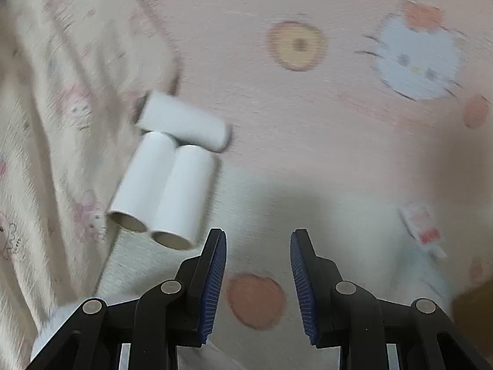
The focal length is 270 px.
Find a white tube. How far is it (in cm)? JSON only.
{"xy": [135, 201], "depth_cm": 21.2}
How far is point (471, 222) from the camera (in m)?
0.371
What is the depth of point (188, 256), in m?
0.234
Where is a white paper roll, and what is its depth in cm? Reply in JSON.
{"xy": [164, 113], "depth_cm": 24.6}
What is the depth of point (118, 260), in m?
0.207
